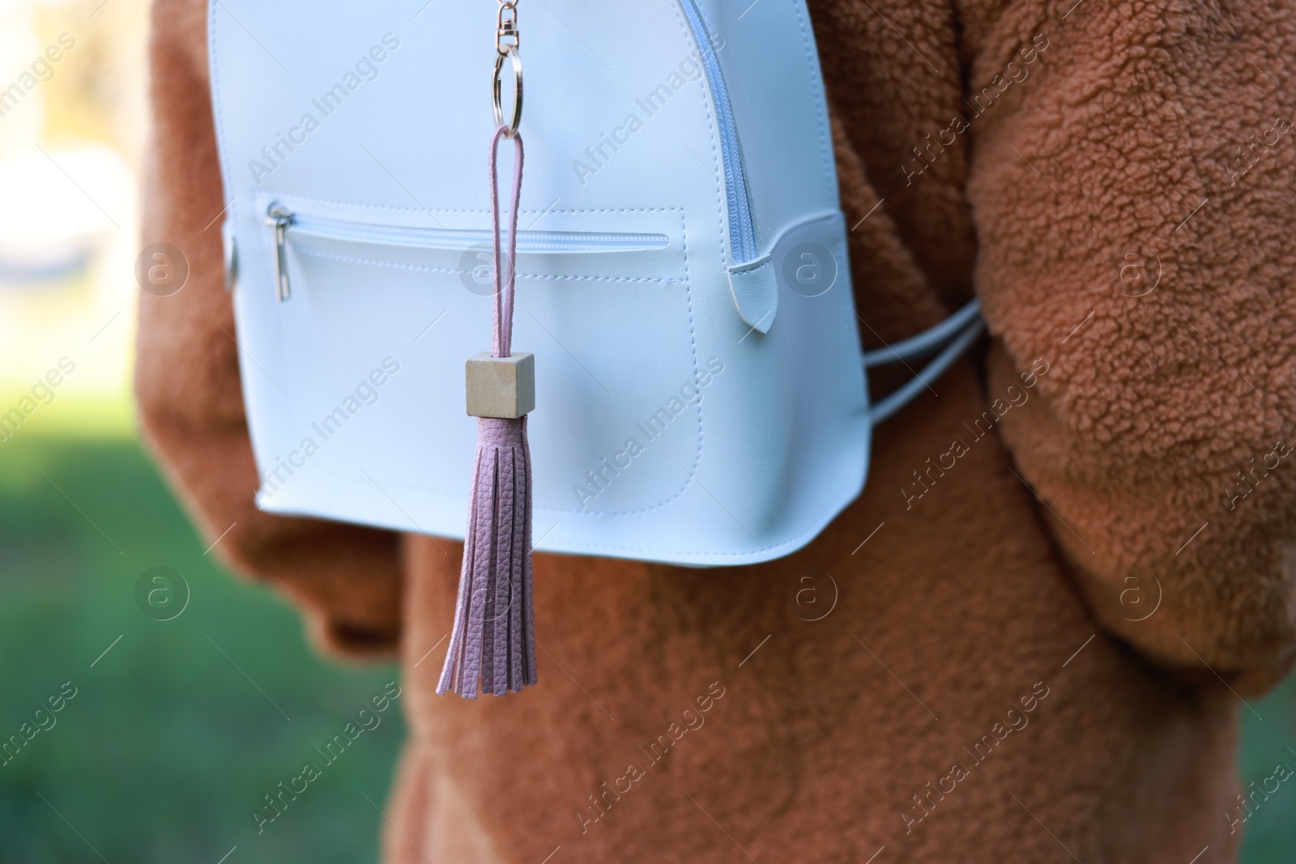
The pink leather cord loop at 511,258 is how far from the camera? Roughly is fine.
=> 23 inches
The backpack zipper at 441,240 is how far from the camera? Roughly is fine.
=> 24 inches
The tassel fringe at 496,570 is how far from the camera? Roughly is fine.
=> 24 inches
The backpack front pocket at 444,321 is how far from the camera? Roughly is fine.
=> 25 inches
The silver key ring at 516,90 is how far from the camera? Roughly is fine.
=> 22 inches
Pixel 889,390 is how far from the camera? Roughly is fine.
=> 27 inches
